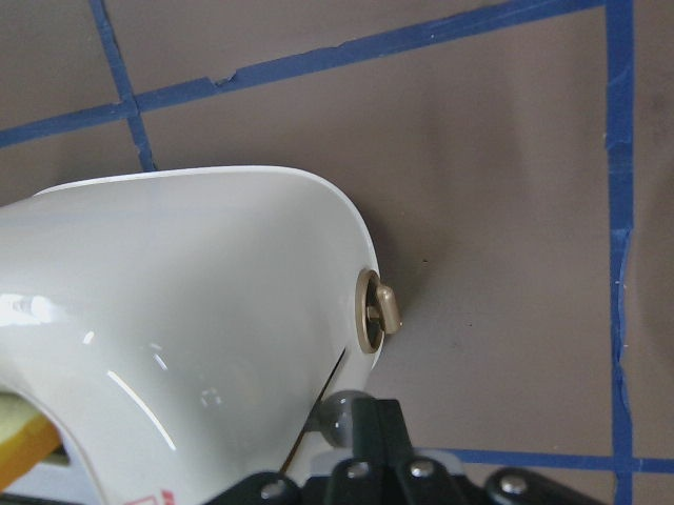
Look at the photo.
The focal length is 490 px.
Query: What's the distance to the beige knob from the camera position? If it isn't there, say "None".
Result: approx. 0.23 m
